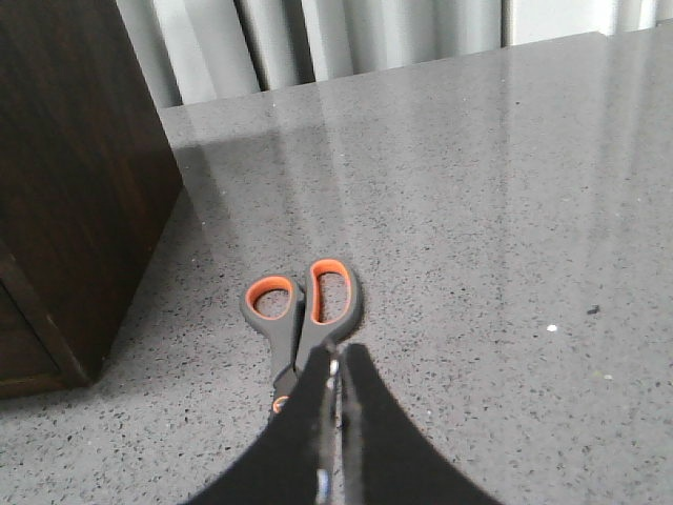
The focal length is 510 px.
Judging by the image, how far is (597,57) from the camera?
0.605 meters

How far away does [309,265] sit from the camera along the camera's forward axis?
0.351m

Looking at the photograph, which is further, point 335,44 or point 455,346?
point 335,44

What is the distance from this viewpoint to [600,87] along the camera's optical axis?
1.757 ft

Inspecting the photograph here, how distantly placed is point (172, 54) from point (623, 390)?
66.2 centimetres

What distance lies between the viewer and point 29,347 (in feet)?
0.926

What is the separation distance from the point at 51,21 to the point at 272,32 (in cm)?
40.9

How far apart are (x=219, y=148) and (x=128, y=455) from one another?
14.99 inches

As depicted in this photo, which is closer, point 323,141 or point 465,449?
point 465,449

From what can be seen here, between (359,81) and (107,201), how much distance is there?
0.427 m

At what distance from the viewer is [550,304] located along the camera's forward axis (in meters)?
0.295

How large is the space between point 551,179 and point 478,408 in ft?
0.745

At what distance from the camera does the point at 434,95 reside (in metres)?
0.601

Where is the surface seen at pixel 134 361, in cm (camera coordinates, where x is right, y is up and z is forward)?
(-12.5, -7.3, 31.5)

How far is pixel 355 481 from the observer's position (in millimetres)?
67

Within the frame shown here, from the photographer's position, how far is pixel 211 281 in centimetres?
37.0

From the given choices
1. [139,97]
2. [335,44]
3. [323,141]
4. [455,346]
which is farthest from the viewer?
[335,44]

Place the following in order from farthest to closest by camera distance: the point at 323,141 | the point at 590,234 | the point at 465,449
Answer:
1. the point at 323,141
2. the point at 590,234
3. the point at 465,449

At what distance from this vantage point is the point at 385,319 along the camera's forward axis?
309mm

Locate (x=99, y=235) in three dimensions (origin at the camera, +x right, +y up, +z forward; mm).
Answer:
(-154, 4, 332)

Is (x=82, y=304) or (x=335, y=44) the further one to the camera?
(x=335, y=44)

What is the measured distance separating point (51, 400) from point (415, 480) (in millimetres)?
300

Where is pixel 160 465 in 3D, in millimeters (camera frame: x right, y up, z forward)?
(-87, -109, 252)
